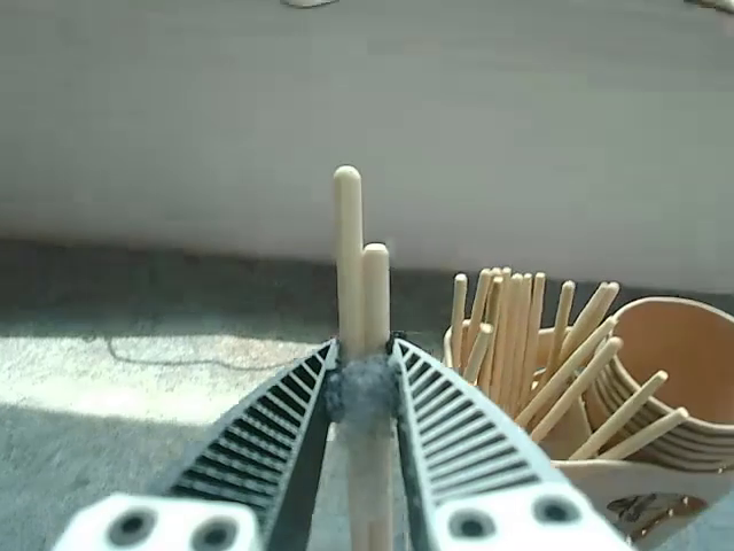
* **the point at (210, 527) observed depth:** 73 millimeters
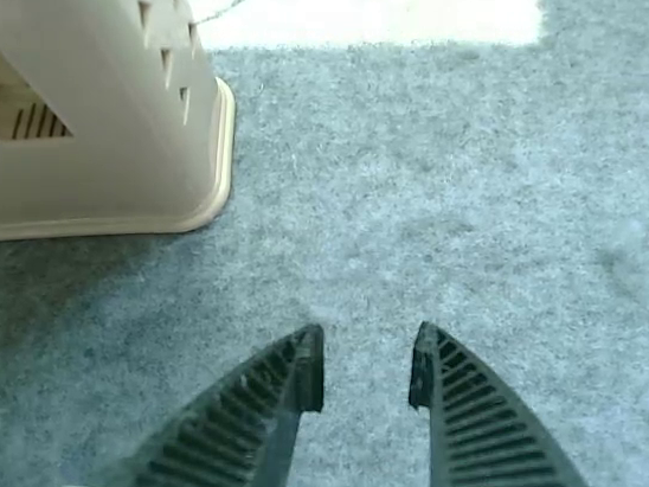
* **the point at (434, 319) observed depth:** 180 millimeters
